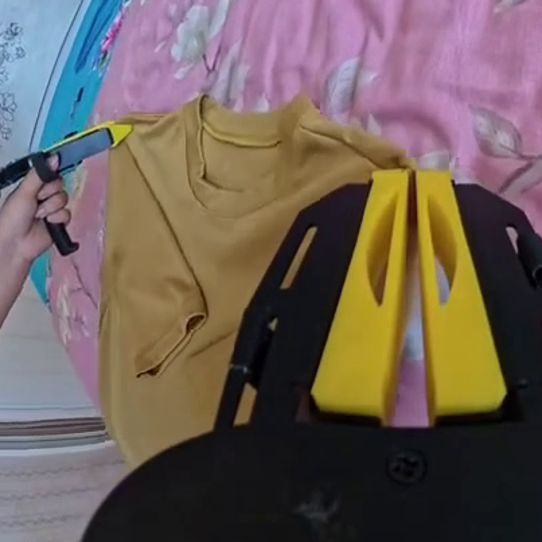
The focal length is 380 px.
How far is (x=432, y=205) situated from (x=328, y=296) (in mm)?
40

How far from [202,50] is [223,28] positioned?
0.044 metres

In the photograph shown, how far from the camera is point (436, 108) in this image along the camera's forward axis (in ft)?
0.563

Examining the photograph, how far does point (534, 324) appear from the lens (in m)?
0.062

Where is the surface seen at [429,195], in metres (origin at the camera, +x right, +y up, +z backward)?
(0.043, 0.020, -0.095)

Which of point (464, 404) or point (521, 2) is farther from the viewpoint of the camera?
point (521, 2)

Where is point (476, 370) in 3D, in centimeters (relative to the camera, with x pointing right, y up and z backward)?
(3.5, -2.0, -6.1)

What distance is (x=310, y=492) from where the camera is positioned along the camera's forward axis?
52 mm

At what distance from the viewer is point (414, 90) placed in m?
0.180

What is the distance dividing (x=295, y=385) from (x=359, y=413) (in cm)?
1.3

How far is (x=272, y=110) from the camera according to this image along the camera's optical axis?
27.5cm

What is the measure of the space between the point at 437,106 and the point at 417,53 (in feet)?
0.125

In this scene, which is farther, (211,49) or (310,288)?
(211,49)

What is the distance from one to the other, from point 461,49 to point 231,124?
8.00 inches

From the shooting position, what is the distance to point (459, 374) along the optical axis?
6.2 centimetres

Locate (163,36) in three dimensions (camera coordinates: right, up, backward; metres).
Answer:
(-0.163, 0.288, -0.444)

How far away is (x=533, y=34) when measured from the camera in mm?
124

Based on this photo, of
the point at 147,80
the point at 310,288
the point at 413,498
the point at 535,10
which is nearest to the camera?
the point at 413,498

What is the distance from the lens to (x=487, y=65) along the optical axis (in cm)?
14.7

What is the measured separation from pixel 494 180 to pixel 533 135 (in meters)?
0.029

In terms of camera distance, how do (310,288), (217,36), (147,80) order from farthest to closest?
(147,80)
(217,36)
(310,288)

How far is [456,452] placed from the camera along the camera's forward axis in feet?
0.161

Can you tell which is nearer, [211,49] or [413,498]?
[413,498]
